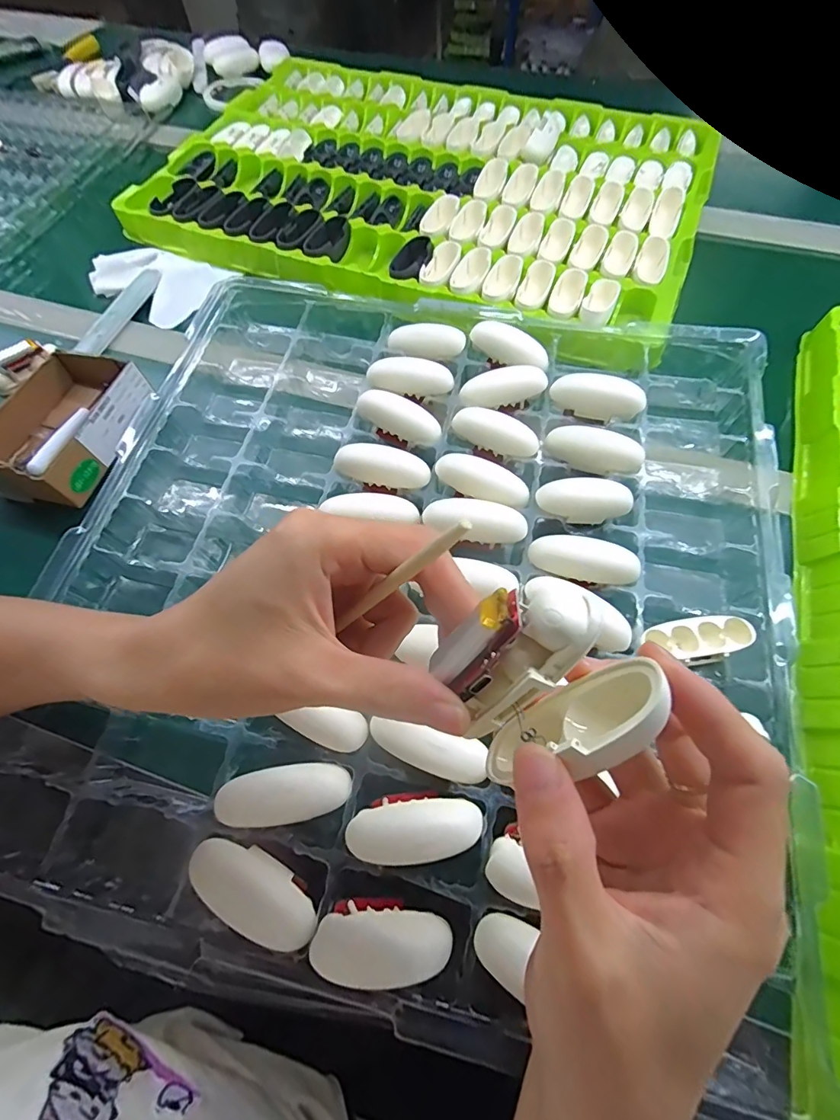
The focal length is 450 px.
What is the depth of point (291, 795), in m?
0.226
